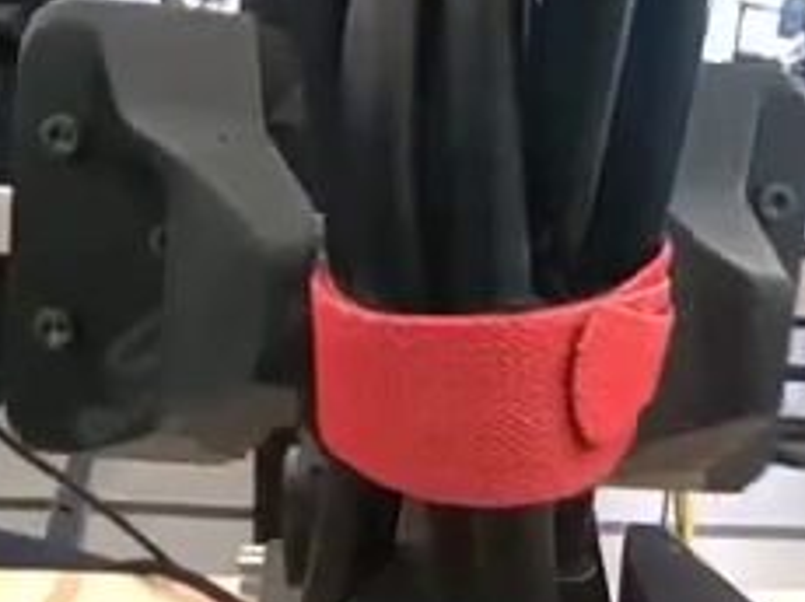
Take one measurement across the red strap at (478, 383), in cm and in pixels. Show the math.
Real span ≈ 2.7 cm
Edges: (316, 392), (655, 374)
Apparent span = √((655 - 316)² + (392 - 374)²) = 339 px
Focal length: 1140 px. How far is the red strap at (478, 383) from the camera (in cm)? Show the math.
Distance = focal length × real span / apparent span = 1140 × 2.7 / 339 = 9.1 cm
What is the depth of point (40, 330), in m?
0.154
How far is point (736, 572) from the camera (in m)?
2.535
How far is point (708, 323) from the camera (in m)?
0.107
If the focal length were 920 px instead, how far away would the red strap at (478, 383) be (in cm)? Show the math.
Distance = focal length × real span / apparent span = 920 × 2.7 / 339 = 7.3 cm
